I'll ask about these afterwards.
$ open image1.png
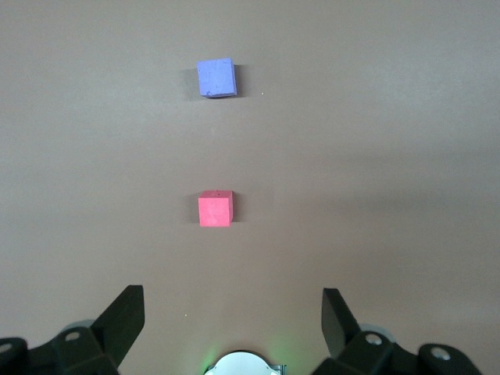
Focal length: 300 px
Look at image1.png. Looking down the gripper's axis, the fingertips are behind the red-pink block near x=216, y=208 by 429 millimetres.
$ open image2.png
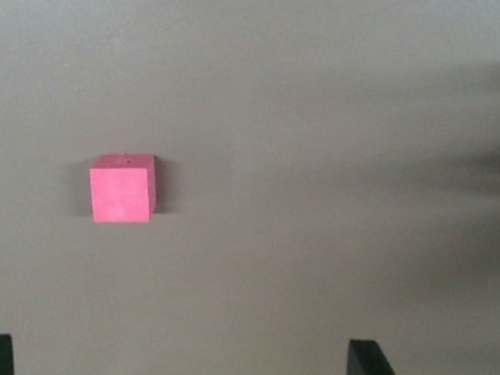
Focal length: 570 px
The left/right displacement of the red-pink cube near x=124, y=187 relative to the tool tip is 85 millimetres to the left.
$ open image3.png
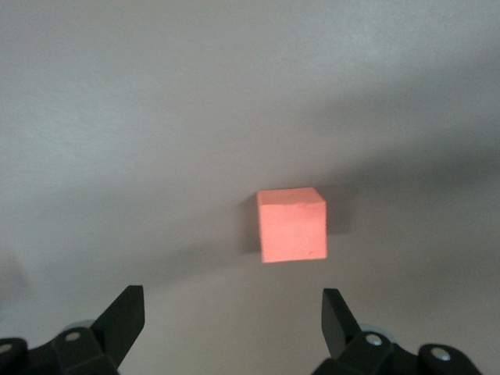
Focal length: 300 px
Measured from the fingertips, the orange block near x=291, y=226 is 137 millimetres away.
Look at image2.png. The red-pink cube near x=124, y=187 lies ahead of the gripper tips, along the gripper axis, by 425 millimetres.
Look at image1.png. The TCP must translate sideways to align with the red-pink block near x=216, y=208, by 62 millimetres to the left.
